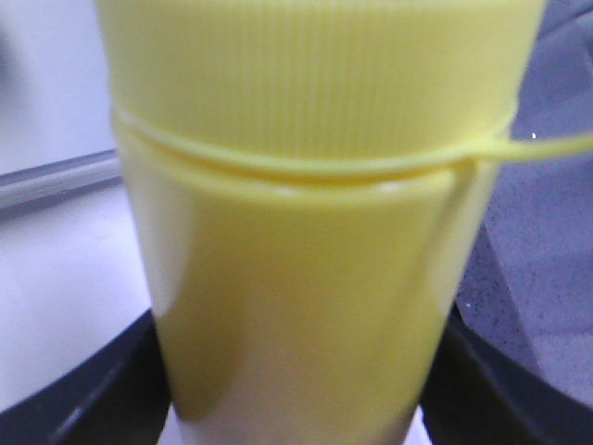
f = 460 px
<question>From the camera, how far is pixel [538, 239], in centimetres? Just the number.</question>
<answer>35.2</answer>
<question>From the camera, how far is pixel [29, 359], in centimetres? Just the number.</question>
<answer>18.3</answer>
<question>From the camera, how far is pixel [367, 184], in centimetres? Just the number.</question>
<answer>5.8</answer>
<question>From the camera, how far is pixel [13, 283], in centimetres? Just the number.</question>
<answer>18.8</answer>
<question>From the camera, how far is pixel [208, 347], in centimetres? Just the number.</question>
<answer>7.6</answer>
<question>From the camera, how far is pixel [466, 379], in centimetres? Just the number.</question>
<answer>8.2</answer>
